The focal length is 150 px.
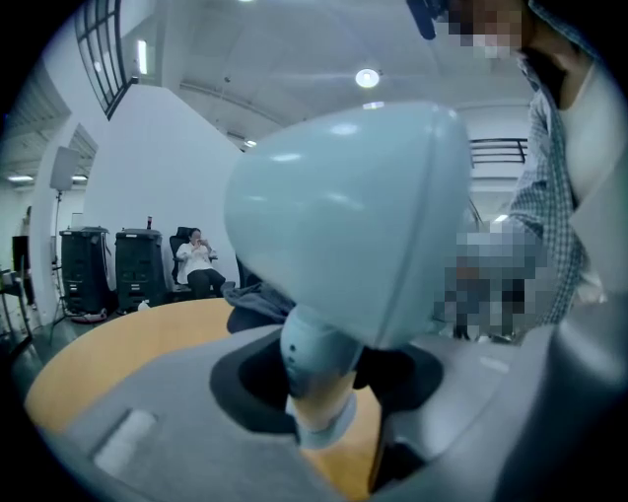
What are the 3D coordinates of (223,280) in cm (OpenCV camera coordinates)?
(-114.2, 37.3, 169.5)

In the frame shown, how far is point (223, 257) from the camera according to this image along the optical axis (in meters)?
2.24

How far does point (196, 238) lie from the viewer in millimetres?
1754

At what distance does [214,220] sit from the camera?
209.7 centimetres

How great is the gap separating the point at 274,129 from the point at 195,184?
4434 millimetres

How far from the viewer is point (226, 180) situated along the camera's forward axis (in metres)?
2.14

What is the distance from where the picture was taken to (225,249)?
2256mm

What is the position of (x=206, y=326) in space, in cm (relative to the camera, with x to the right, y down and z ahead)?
(-34.7, 24.4, 39.0)

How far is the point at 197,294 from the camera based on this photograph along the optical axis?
58.37 inches

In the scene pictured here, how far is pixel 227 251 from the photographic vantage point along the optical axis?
2281mm

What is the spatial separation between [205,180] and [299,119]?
4217mm

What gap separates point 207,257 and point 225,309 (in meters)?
1.81

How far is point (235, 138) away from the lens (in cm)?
457.3

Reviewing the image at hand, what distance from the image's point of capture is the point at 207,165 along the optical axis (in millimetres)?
1877

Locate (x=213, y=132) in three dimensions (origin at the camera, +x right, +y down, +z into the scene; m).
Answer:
(-1.688, -1.958, 1.803)

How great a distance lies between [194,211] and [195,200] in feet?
0.55

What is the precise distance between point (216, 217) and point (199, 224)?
285 mm
